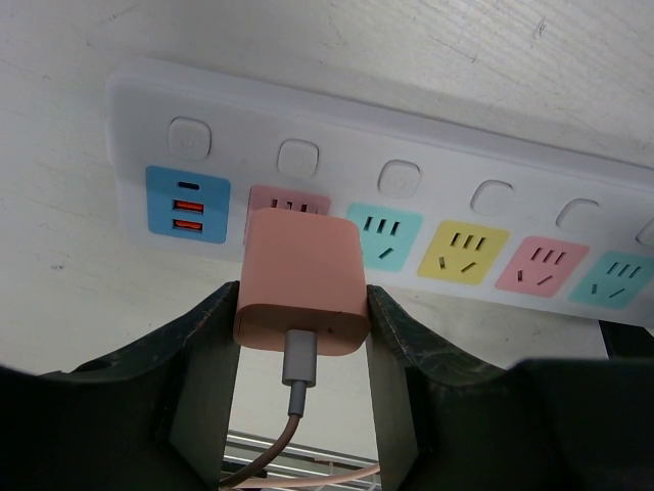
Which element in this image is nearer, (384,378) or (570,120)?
(384,378)

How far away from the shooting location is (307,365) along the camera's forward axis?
0.122m

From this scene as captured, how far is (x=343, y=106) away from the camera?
0.547ft

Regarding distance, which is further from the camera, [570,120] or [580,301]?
[580,301]

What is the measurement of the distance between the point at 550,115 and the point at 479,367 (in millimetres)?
151

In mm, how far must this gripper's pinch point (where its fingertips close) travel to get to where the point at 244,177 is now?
53

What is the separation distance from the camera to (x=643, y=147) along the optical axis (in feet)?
0.616

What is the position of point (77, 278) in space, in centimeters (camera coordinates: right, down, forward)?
(-14.4, 1.7, 23.6)

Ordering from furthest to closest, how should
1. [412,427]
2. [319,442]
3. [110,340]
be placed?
[319,442] → [110,340] → [412,427]

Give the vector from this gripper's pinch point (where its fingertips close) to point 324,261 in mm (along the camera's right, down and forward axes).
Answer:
(7, -13, -16)

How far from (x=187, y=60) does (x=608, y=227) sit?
0.197m

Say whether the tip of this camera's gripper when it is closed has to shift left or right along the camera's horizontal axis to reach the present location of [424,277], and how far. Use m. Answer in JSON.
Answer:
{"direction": "right", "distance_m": 0.057}

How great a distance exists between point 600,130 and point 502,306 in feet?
0.379

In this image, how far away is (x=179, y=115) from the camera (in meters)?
0.146

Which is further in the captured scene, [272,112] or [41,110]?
[41,110]

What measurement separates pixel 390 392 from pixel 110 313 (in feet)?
0.726

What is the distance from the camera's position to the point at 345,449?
0.367 meters

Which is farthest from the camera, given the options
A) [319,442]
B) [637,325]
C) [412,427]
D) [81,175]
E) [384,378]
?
[319,442]

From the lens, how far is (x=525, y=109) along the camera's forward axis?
176 millimetres

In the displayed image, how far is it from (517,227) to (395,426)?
0.127m

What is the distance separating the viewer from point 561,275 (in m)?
0.197

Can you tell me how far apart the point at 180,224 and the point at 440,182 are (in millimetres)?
113

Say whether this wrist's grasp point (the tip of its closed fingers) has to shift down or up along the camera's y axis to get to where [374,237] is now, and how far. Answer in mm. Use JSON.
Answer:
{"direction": "up", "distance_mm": 22}

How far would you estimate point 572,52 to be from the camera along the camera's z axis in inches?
6.40

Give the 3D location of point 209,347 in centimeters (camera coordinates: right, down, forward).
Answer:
(-2.8, 2.5, 10.2)

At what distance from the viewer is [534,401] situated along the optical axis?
1.44 inches

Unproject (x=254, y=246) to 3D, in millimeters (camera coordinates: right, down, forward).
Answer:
(-22, -1, 135)
